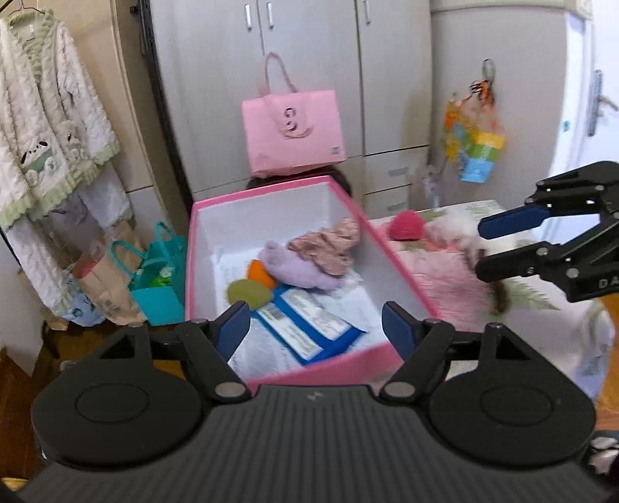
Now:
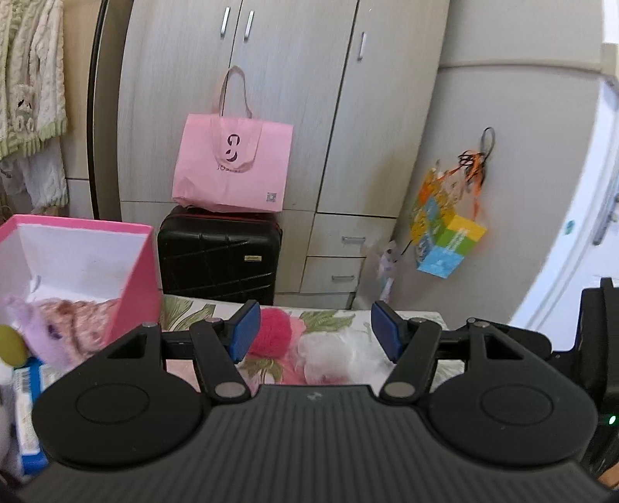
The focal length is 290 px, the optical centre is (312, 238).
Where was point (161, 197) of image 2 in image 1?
[232, 178]
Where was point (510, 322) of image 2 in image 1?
hidden
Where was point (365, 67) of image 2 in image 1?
[374, 28]
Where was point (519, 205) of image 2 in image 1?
[525, 116]
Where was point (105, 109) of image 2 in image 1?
[146, 120]
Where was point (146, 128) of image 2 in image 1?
[203, 123]
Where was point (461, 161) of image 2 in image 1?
[472, 89]
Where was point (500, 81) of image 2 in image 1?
[486, 21]
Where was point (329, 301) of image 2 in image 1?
hidden
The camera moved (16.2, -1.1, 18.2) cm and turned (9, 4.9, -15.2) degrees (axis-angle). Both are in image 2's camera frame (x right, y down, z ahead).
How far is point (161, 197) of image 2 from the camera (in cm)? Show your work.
Same point in image 1: (232, 178)
Lens distortion: too large to triangulate
Depth ≈ 86.8 cm
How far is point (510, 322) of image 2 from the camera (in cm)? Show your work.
Same point in image 1: hidden, so can't triangulate
Depth ≈ 54.9 cm
